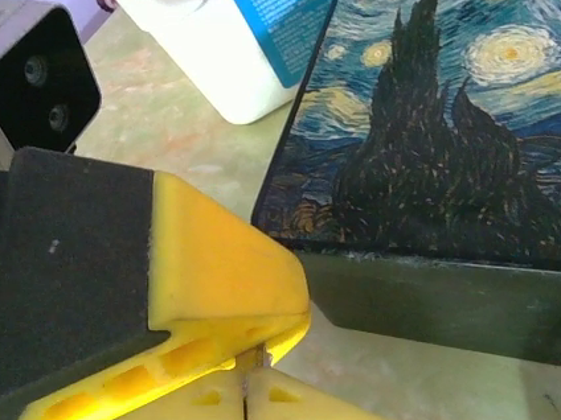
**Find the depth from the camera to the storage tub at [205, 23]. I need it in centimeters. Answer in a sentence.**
The range from the camera to the storage tub at [205, 23] is 29.3 cm.

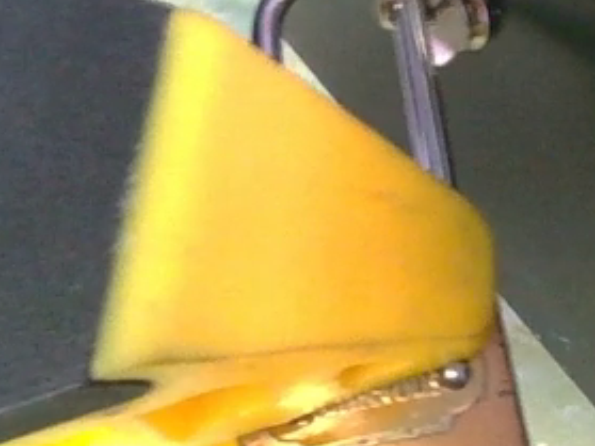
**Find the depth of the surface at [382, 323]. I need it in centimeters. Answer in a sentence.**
The range from the camera to the surface at [382, 323] is 7.3 cm.

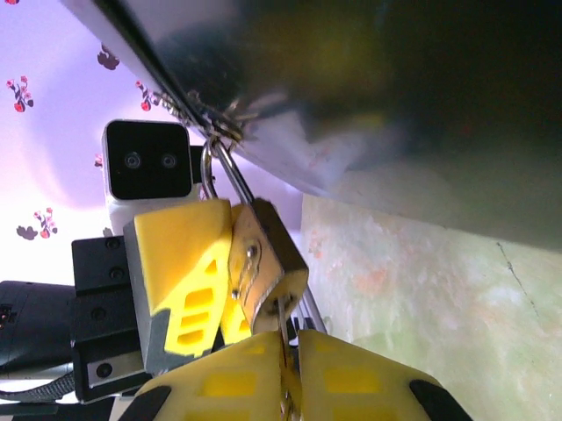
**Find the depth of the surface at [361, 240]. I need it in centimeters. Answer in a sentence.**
The range from the camera to the surface at [361, 240] is 35.5 cm.

